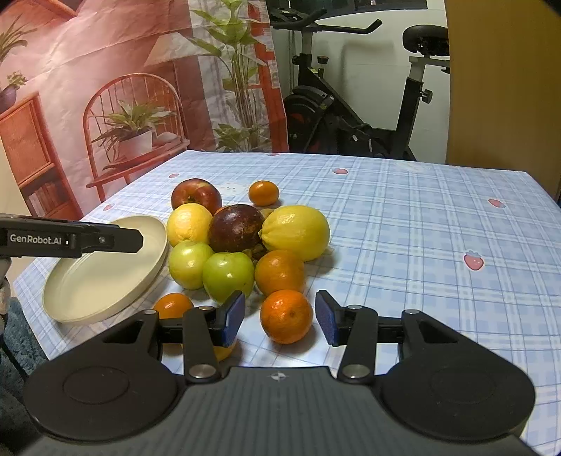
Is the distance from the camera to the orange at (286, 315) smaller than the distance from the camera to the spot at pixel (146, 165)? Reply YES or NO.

YES

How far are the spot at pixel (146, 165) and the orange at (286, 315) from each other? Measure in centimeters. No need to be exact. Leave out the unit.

99

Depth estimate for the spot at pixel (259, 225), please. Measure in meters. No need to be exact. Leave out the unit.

0.25

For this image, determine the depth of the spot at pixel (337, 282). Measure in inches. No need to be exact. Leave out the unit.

9

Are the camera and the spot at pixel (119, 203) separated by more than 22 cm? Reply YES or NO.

YES

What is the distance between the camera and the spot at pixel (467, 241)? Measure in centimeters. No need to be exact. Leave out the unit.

25

